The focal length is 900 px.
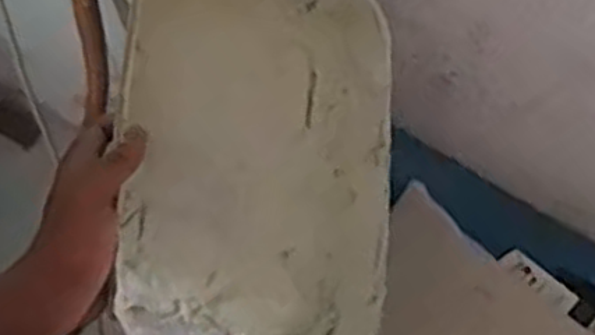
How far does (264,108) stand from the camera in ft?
2.20

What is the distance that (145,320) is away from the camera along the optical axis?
60.4cm

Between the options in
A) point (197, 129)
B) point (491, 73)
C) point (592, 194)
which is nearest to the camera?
point (197, 129)

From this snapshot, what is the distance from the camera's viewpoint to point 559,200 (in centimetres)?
93.4

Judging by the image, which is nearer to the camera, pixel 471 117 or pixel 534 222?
pixel 471 117

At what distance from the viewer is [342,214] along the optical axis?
67.3 cm

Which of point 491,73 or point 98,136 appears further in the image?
point 491,73

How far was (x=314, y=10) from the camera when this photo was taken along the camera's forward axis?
685mm

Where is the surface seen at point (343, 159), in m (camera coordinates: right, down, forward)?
(0.035, -0.006, 0.676)

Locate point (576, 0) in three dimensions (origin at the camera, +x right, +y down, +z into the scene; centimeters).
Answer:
(20.1, -12.0, 64.1)

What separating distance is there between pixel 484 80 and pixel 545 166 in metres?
0.19

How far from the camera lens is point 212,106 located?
652 mm

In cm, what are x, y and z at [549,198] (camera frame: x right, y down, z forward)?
(26.4, 3.3, 93.9)

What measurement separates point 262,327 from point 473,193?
0.38 m

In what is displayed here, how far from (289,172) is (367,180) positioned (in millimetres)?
59

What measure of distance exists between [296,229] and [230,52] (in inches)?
5.47

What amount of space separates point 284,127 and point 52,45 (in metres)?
1.03

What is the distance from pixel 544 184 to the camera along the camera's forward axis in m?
0.94

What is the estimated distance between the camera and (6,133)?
5.780 ft

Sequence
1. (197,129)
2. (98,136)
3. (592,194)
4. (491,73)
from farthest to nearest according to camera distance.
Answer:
(592,194)
(491,73)
(197,129)
(98,136)

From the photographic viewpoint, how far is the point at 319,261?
669mm

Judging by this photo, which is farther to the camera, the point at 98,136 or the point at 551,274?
the point at 551,274

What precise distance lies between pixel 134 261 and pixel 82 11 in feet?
1.56
